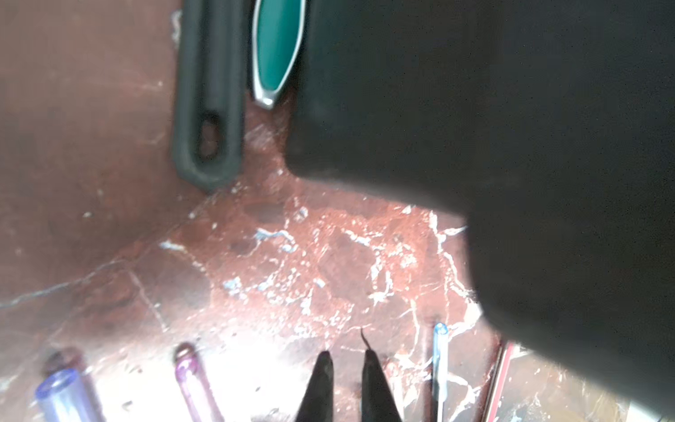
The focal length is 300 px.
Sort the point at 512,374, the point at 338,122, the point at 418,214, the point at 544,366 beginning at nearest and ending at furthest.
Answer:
the point at 338,122 < the point at 418,214 < the point at 512,374 < the point at 544,366

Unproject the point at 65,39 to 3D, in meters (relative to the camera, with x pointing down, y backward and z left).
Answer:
(-0.048, -0.089, 0.081)

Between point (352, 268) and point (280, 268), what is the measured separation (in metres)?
0.040

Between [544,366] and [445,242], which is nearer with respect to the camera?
[445,242]

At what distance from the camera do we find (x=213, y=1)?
0.094 m

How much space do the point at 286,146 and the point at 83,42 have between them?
6.9 centimetres

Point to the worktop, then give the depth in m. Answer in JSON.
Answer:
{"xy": [290, 259], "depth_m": 0.139}

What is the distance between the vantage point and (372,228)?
0.162 m

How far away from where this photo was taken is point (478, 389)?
24.3 cm

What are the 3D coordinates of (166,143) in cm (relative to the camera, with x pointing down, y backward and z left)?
(-2.2, -10.6, 6.0)

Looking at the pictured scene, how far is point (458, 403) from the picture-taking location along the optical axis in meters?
0.231

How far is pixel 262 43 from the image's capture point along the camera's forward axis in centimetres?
10.6

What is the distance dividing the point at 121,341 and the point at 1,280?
0.121ft

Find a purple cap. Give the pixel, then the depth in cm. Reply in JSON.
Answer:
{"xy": [196, 388], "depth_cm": 12.5}

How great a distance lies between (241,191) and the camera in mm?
122

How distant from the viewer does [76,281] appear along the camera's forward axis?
0.100 metres

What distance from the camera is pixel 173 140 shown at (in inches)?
3.84

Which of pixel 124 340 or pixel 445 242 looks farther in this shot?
pixel 445 242

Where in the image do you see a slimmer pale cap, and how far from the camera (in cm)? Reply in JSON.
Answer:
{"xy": [439, 370], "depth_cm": 20.2}

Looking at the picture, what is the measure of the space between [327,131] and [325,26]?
0.038 meters
